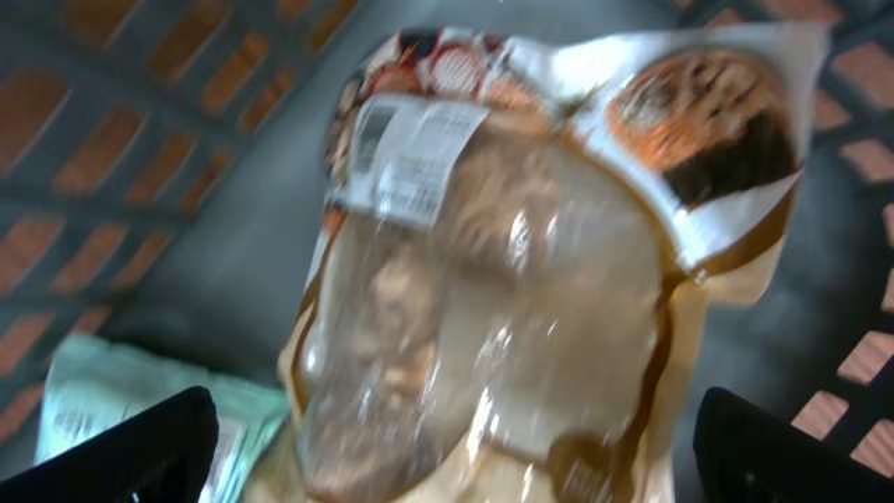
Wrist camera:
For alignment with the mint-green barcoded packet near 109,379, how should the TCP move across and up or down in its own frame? left by 12.3 centimetres, down by 4.1 centimetres
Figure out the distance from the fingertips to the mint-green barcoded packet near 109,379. 14.1 centimetres
